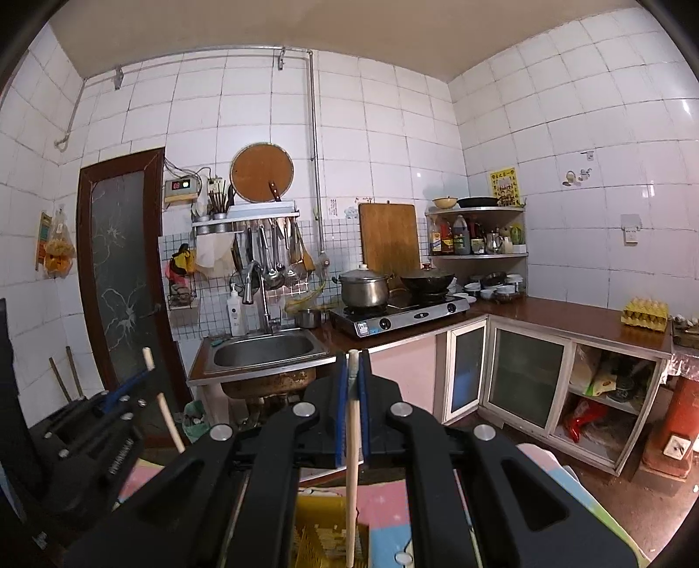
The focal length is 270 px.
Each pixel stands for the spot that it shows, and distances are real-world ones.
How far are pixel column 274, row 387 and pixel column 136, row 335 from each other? 0.97 m
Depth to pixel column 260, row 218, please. 1.37 m
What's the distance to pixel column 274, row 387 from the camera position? 1.05 m
